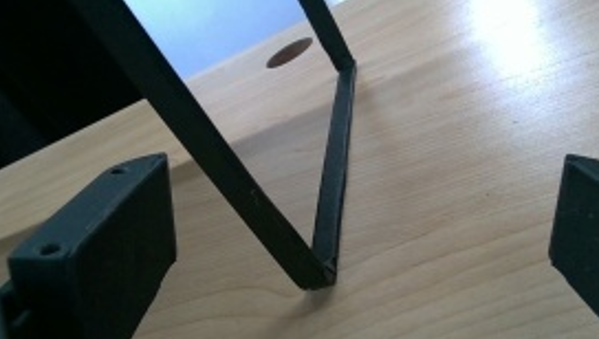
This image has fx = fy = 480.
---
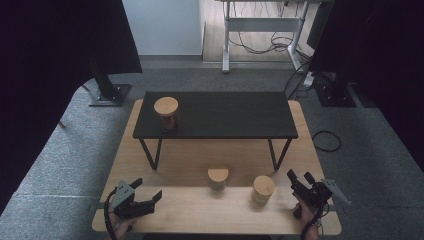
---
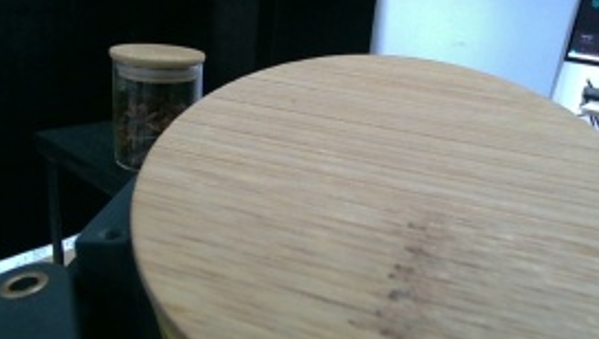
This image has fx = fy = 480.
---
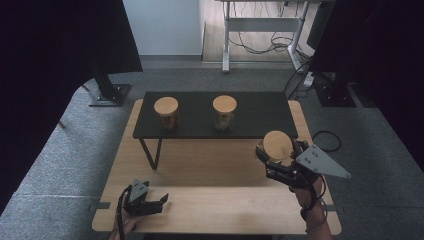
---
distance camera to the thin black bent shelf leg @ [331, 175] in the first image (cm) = 23.9
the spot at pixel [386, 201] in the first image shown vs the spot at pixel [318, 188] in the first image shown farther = spot at pixel [318, 188] in the first image shown
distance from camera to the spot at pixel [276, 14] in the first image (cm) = 180.7
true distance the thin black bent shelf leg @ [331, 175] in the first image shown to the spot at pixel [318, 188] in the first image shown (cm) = 1.0
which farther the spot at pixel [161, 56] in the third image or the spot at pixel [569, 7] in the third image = spot at pixel [569, 7] in the third image
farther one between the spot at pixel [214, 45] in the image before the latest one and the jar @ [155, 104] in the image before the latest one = spot at pixel [214, 45] in the image before the latest one
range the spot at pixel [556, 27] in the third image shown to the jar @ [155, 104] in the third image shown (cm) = 163.3
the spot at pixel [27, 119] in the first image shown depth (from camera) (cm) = 156.0
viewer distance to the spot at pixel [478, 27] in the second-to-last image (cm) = 170.5
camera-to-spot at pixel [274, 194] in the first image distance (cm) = 26.0
